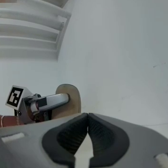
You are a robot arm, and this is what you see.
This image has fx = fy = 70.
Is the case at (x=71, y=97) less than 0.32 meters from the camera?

Yes.

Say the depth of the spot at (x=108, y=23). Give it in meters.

The depth is 0.401 meters.

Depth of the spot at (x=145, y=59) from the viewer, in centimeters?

Roughly 28.8 centimeters from the viewpoint.

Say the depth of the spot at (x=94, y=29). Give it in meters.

0.506 meters from the camera.

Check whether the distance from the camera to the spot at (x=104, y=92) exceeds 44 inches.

No.

